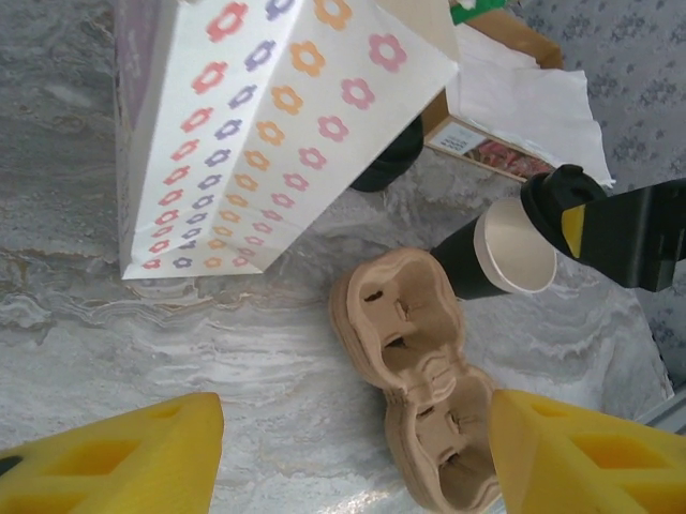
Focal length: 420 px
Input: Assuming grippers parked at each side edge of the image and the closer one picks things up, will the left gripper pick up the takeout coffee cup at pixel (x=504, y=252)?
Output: no
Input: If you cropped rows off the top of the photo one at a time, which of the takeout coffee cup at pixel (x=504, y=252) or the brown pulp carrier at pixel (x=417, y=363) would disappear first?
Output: the takeout coffee cup
